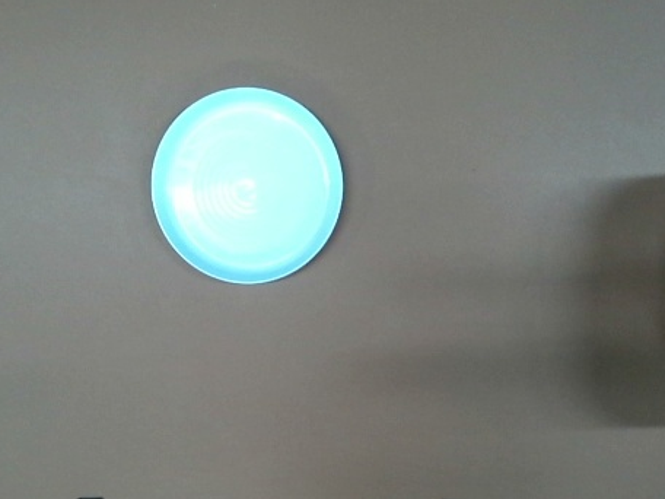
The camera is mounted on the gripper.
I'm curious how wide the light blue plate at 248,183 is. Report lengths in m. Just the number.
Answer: 0.186
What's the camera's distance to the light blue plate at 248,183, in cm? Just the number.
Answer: 55.5
